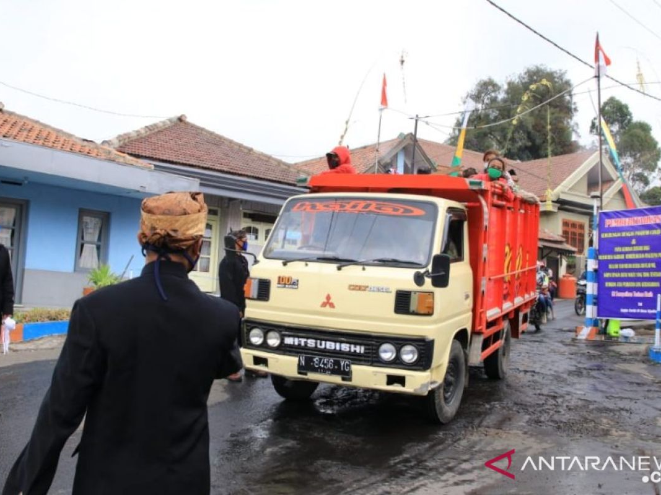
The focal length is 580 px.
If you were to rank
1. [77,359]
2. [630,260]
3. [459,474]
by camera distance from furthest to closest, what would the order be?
1. [630,260]
2. [459,474]
3. [77,359]

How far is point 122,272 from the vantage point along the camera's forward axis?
1356 centimetres

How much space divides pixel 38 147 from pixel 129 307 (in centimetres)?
994

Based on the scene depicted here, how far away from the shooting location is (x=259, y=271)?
18.6 feet

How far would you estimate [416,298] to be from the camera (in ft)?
16.5

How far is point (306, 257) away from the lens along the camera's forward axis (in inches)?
223

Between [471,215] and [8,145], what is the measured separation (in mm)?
8230

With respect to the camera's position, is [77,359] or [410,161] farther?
[410,161]

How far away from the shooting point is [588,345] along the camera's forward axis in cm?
1244

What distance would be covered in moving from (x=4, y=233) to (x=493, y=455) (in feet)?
34.1

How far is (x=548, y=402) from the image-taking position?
23.5 feet

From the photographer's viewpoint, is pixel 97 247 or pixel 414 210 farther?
pixel 97 247

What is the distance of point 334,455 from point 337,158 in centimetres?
366

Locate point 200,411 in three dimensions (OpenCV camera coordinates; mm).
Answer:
(-484, 610, 2177)

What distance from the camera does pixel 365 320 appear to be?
5.16 m

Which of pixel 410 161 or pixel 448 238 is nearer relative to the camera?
pixel 448 238

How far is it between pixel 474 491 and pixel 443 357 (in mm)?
1299

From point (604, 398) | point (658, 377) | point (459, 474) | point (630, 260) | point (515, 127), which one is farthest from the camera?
point (515, 127)

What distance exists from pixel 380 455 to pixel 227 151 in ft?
49.0

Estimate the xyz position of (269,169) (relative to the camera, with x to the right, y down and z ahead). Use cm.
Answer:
(-194, -248, 1846)

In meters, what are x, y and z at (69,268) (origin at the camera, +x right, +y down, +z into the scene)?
(-5.56, 0.46, 12.48)

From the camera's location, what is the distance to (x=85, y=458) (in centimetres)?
201

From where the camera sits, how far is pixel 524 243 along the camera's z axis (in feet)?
29.8
